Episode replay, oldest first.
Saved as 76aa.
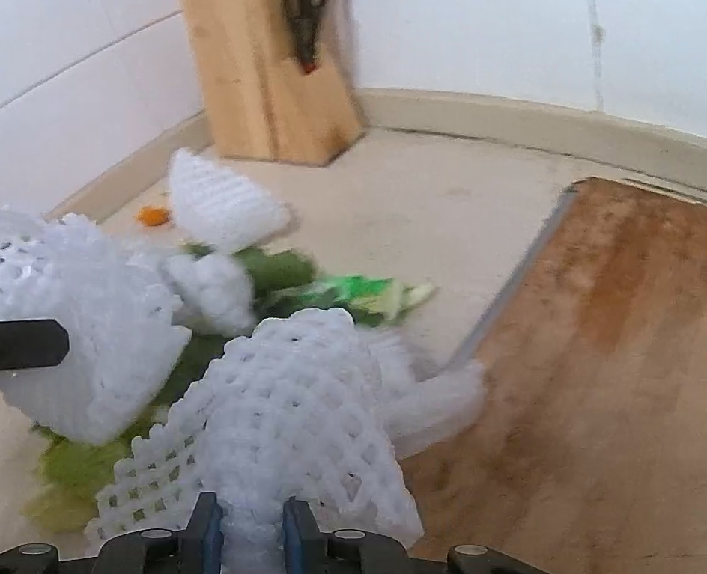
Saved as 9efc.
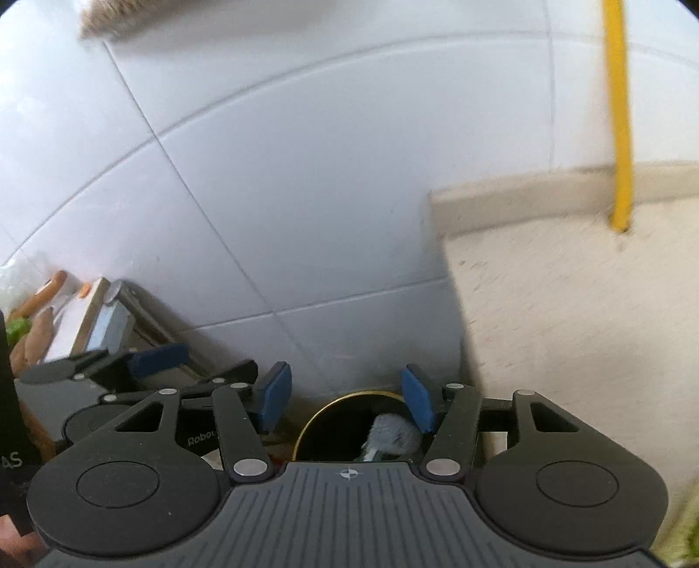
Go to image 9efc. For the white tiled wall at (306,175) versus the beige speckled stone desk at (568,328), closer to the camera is the beige speckled stone desk.
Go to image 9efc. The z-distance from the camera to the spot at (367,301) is 13.7 in.
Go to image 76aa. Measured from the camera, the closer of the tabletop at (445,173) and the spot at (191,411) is the spot at (191,411).
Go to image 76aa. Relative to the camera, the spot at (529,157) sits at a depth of 18.1 in.
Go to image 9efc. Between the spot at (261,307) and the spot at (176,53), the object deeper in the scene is the spot at (261,307).
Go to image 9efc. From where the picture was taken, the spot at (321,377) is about 18.6 in away.
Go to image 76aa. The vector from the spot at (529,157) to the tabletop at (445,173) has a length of 3.1 in.
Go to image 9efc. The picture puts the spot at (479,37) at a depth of 6.0 in.
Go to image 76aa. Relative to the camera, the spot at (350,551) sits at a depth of 3.5 in.
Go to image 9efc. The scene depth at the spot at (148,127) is 7.4 in.
